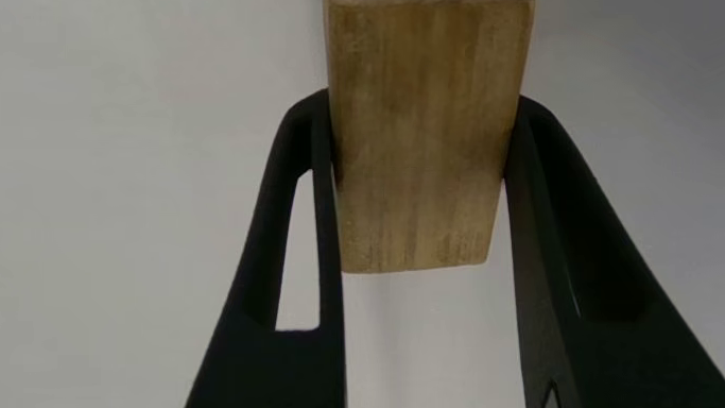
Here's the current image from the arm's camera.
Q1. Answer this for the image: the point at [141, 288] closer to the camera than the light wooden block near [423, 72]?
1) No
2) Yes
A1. 1

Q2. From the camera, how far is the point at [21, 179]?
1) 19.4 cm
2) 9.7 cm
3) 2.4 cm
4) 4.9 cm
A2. 1

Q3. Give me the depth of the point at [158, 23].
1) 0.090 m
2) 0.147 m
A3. 2

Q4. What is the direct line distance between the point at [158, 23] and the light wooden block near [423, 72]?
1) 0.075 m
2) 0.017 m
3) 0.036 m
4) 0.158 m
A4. 1

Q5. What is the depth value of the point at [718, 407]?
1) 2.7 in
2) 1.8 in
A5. 1

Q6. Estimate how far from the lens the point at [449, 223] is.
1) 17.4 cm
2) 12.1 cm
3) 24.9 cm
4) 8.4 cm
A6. 2

